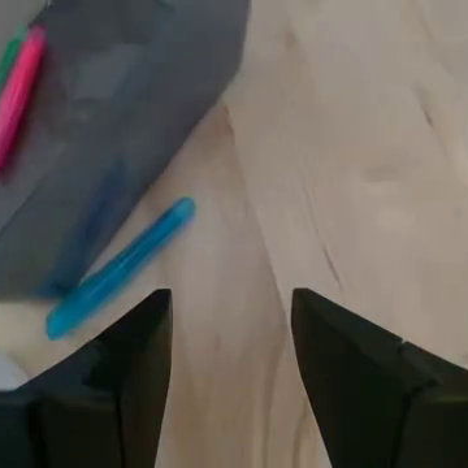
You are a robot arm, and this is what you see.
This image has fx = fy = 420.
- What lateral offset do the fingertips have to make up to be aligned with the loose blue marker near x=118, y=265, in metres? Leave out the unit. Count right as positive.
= -0.046
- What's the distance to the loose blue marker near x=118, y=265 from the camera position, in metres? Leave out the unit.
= 0.194
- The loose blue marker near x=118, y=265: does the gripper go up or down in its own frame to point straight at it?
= down
